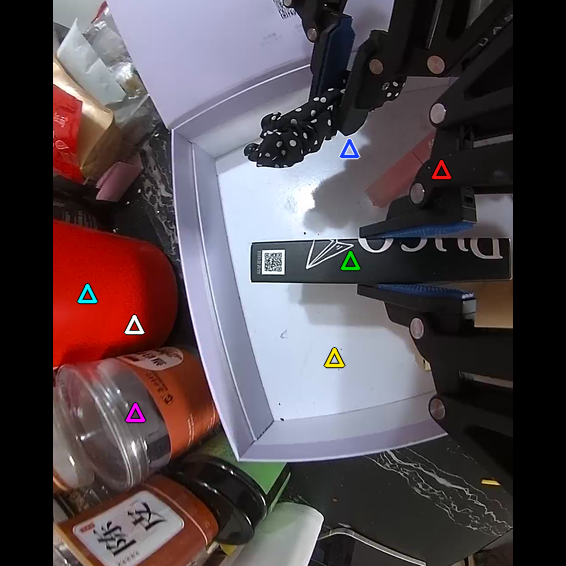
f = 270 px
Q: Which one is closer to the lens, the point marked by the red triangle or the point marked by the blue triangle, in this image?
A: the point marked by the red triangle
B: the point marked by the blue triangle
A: A
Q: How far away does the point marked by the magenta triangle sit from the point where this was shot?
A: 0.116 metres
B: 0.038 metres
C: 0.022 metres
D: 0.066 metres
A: A
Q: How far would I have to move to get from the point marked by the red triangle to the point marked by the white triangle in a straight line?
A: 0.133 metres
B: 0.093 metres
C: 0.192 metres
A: C
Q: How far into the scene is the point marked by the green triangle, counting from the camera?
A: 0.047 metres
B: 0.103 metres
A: B
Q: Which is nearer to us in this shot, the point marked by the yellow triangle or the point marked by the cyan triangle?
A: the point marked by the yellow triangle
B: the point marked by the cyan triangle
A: B
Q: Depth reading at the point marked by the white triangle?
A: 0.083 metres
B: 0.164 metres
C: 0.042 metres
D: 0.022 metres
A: B
